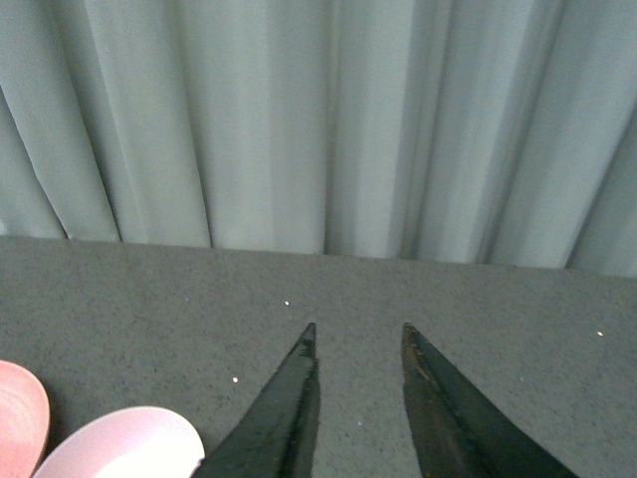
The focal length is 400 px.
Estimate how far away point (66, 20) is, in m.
0.46
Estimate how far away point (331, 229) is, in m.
0.61
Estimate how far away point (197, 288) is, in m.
0.52
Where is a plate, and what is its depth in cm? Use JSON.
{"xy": [135, 442], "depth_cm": 32.2}
